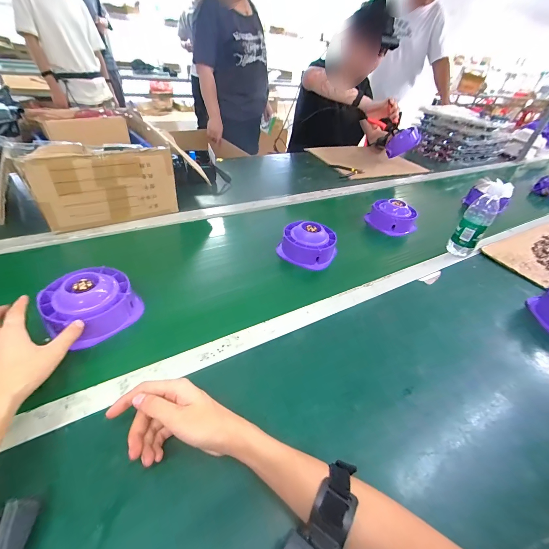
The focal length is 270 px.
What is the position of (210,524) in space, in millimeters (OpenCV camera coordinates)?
(-66, 257, 279)

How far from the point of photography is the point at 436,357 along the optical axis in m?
0.452

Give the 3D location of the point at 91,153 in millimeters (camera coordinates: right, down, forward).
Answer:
(-378, -249, 559)

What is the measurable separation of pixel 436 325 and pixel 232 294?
0.944 metres

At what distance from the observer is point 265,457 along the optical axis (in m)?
0.287

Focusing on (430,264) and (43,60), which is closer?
(430,264)

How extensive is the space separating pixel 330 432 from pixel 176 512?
191 millimetres

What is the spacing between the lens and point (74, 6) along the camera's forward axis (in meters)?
1.577

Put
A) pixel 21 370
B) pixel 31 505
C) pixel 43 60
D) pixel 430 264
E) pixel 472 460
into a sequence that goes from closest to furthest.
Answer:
pixel 31 505 → pixel 21 370 → pixel 472 460 → pixel 430 264 → pixel 43 60

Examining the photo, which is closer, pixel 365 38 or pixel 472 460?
pixel 472 460

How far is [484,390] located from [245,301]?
1.023m

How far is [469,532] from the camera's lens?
0.289m

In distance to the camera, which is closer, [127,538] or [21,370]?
[127,538]

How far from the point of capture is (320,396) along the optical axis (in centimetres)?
38.6

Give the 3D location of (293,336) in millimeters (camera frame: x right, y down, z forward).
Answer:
(33, 108, 470)

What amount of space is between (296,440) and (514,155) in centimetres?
191.9

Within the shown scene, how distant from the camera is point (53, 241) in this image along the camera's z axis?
1.984 feet

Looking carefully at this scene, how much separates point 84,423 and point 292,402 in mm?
263

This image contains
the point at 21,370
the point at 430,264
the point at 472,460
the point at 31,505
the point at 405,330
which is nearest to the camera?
the point at 31,505

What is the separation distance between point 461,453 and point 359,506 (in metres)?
0.180

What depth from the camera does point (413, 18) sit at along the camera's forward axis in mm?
1598

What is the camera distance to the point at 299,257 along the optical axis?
2.102ft

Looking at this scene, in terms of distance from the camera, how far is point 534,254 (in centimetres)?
73.4
